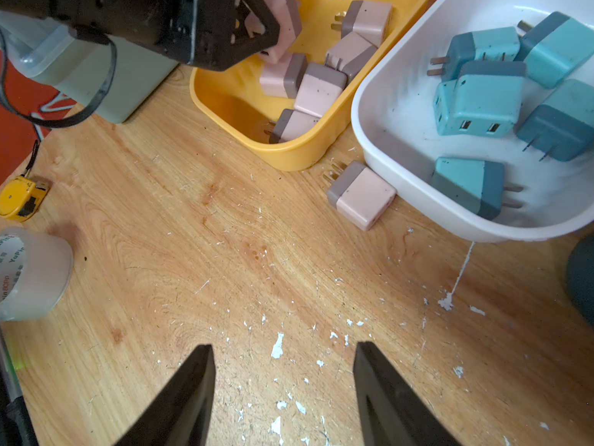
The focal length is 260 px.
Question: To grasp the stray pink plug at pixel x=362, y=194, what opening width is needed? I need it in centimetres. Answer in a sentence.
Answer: A grasp on the stray pink plug at pixel x=362, y=194 requires a jaw opening of about 4.3 cm.

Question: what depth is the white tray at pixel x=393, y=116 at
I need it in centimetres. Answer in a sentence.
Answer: Seen from the camera, the white tray at pixel x=393, y=116 lies at a depth of 25.8 cm.

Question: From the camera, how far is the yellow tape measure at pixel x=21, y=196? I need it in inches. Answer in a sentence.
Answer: The yellow tape measure at pixel x=21, y=196 has a depth from the camera of 14.0 in.

